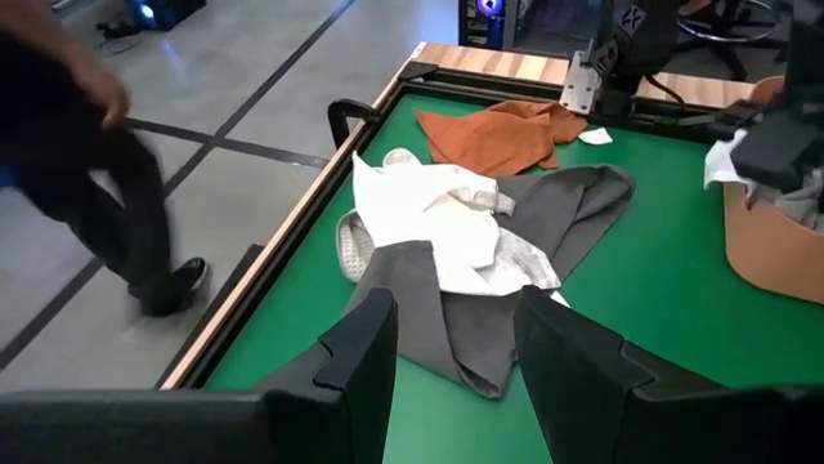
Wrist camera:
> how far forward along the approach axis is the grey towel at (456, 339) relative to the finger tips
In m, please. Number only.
0.284
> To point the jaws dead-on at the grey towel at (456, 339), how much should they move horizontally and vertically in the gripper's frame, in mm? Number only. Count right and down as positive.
32, 200
